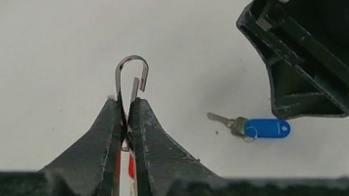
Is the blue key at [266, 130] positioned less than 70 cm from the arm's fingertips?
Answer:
Yep.
